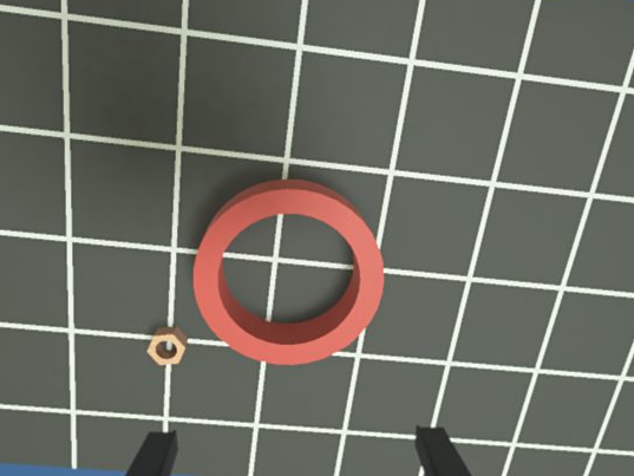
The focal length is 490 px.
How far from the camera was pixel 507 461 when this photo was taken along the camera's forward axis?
0.34 m

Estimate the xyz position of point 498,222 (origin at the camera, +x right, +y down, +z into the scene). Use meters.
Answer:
(0.104, -0.009, 0.286)

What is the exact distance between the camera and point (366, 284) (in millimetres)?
266

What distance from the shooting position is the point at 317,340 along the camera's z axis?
0.28 metres

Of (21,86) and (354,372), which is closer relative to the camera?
(21,86)

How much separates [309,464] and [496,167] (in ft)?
0.74

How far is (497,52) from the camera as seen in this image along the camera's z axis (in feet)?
0.84

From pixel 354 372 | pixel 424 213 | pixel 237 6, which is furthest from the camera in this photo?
pixel 354 372

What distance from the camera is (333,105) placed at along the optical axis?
0.26 metres

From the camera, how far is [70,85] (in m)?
0.24

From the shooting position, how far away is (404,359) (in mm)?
311

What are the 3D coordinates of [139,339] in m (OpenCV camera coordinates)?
(-0.106, 0.061, 0.294)

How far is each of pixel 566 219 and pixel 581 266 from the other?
0.03 meters

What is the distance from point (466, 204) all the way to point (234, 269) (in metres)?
0.14

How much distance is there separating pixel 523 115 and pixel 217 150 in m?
0.16

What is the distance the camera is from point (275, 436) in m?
0.32

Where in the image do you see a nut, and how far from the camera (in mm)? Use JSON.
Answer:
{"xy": [164, 353], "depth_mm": 293}
